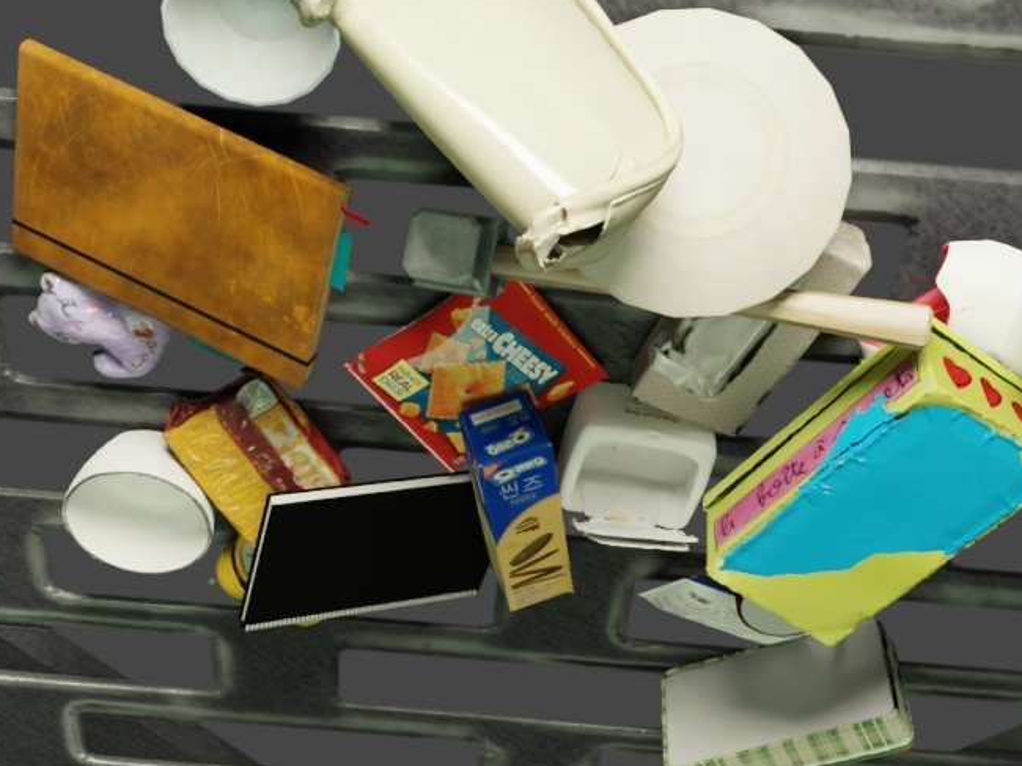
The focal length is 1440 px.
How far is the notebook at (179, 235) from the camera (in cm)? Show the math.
Edge pixels: (15, 147), (333, 294)
Real size ≈ 22.9 cm
Size in the image = √((333 - 15)² + (294 - 147)²) = 350 px
Depth = focal length × real size / size in the image = 1440 × 22.9 / 350 = 94.2 cm
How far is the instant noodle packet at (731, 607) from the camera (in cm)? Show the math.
Edge pixels: (658, 586), (802, 636)
Real size ≈ 12.6 cm
Size in the image = √((802 - 658)² + (636 - 586)²) = 152 px
Depth = focal length × real size / size in the image = 1440 × 12.6 / 152 = 119.4 cm
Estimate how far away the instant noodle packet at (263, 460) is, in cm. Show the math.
Edge pixels: (170, 413), (260, 530)
Real size ≈ 11.2 cm
Size in the image = √((260 - 170)² + (530 - 413)²) = 148 px
Depth = focal length × real size / size in the image = 1440 × 11.2 / 148 = 109.0 cm
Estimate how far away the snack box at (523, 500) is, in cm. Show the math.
Edge pixels: (497, 395), (540, 601)
Real size ≈ 15.9 cm
Size in the image = √((540 - 497)² + (601 - 395)²) = 210 px
Depth = focal length × real size / size in the image = 1440 × 15.9 / 210 = 109.0 cm
